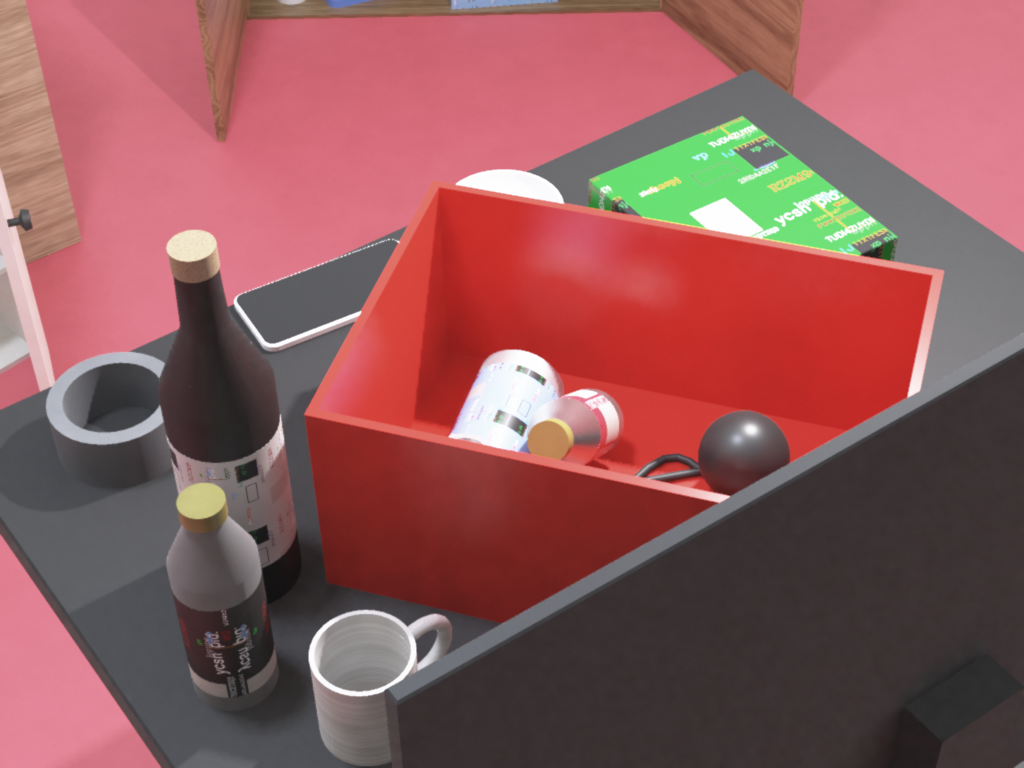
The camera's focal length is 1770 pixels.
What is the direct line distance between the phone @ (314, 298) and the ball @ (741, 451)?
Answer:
0.41 m
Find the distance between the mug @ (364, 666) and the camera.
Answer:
1.19 m
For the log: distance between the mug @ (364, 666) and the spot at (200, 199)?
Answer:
1.78 m
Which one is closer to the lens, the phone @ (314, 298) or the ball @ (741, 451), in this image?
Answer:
the ball
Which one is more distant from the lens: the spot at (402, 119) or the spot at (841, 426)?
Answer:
the spot at (402, 119)
